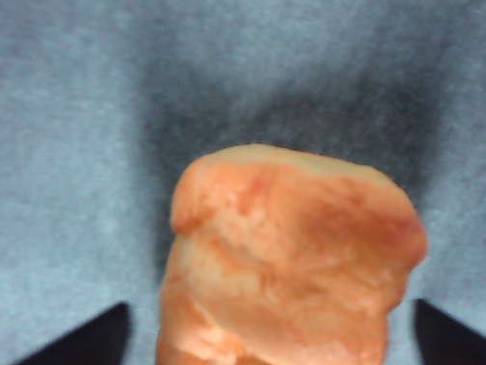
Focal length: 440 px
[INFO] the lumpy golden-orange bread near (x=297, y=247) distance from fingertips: 46 millimetres
